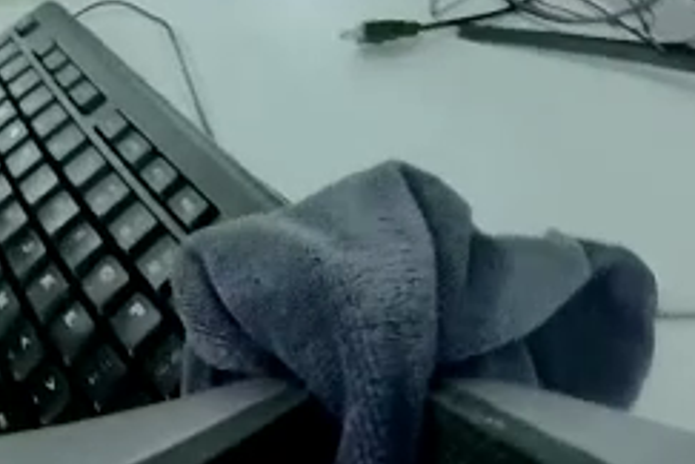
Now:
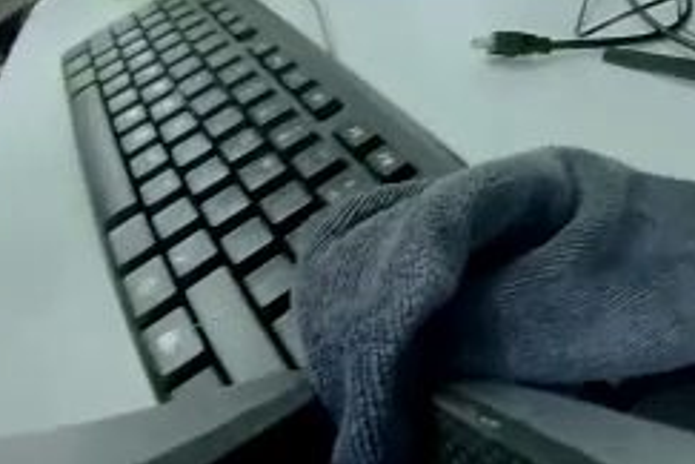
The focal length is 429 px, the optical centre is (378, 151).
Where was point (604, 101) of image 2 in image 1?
[464, 81]
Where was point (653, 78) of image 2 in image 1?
[509, 51]
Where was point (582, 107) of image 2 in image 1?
[443, 90]
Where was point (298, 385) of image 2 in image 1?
on the gripper
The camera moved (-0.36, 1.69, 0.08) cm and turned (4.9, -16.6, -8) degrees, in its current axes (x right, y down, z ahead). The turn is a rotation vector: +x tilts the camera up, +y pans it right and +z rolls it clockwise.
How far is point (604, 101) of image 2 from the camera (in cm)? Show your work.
Match in image 1: (464, 81)
Lens distortion: too large to triangulate
Depth by eye ≈ 20.4 cm
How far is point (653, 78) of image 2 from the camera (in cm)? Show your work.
Match in image 1: (509, 51)
Lens distortion: too large to triangulate
Depth by eye ≈ 21.2 cm
